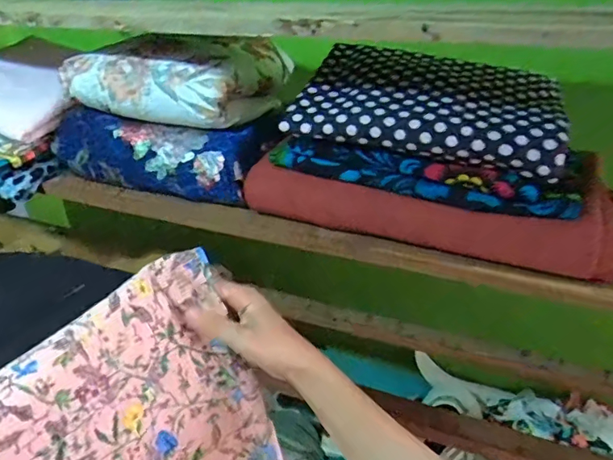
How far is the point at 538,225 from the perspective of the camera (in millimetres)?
483

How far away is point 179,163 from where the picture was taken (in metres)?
0.612

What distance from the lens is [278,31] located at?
1.575 feet

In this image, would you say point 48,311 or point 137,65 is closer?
point 137,65

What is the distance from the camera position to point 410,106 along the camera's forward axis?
510mm

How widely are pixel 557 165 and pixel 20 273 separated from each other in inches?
33.61

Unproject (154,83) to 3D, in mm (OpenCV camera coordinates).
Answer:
(-179, -172, 597)

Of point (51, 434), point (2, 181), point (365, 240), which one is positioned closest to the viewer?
point (51, 434)

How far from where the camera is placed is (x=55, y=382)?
1.114 ft

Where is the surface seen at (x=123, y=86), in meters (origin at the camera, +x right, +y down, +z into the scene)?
(-0.217, -0.170, 0.604)

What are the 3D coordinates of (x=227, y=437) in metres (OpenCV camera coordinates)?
(-0.073, 0.190, 0.467)

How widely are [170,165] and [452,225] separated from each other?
0.336 metres

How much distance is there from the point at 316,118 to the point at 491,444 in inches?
16.41

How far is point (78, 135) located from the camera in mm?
661

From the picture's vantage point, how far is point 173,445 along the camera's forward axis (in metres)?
0.433

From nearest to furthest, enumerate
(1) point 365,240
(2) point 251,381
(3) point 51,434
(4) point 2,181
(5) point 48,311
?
(3) point 51,434
(2) point 251,381
(1) point 365,240
(4) point 2,181
(5) point 48,311

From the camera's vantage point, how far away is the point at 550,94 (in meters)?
0.554

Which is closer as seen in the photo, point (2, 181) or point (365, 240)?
point (365, 240)

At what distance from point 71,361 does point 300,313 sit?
1.778 feet

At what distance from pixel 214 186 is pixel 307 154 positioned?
122 millimetres

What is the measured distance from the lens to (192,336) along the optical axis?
1.446 ft

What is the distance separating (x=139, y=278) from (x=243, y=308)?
0.091 m

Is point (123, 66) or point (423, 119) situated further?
point (123, 66)
